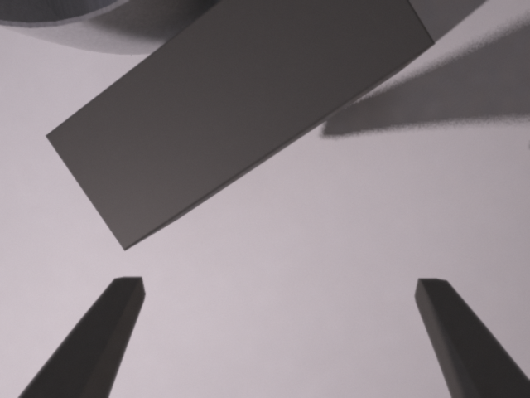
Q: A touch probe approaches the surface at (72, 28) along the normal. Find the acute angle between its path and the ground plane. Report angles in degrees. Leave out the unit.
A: 0
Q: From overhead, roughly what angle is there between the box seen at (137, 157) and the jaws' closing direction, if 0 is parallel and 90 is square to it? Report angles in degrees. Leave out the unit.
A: 33
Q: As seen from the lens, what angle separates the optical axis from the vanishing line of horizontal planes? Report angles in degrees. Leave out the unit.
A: 79
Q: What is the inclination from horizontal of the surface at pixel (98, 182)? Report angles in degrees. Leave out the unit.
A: 0
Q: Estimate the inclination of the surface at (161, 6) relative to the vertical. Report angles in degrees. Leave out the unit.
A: 1
